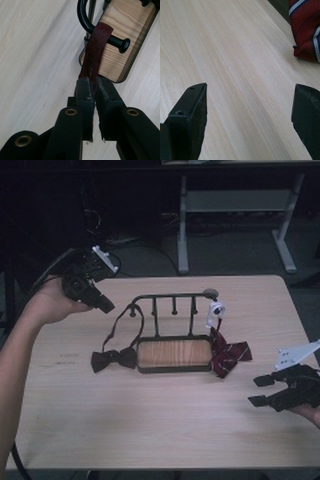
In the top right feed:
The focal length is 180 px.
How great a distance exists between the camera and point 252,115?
0.181 m

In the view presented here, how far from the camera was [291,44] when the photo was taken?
0.213 metres

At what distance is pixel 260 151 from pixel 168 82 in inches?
4.96

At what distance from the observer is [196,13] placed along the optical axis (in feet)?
0.825

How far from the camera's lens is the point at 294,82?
7.58 inches

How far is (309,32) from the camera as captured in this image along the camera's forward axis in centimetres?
18.7

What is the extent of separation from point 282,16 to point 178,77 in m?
0.148

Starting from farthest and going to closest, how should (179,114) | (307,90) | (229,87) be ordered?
1. (229,87)
2. (307,90)
3. (179,114)

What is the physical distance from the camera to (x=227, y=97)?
0.193m

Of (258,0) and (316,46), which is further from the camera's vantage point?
(258,0)

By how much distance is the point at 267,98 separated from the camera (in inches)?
7.38

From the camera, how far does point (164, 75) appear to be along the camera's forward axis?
8.38 inches

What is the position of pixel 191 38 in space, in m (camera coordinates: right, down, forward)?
(-0.062, -0.053, 0.233)

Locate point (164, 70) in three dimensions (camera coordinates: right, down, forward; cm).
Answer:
(-9.1, -1.2, 21.6)

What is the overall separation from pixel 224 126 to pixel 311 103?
0.111m

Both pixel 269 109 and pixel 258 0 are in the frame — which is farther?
pixel 258 0

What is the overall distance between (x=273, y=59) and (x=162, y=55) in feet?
0.448

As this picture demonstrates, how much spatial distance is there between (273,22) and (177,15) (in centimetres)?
13.3

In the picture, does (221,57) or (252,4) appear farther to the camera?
(252,4)

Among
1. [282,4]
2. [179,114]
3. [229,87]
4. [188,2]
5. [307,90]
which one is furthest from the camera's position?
[188,2]

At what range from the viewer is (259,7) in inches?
9.60

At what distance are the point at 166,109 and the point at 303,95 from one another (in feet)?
0.497

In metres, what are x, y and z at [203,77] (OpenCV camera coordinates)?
(-0.042, -0.003, 0.206)
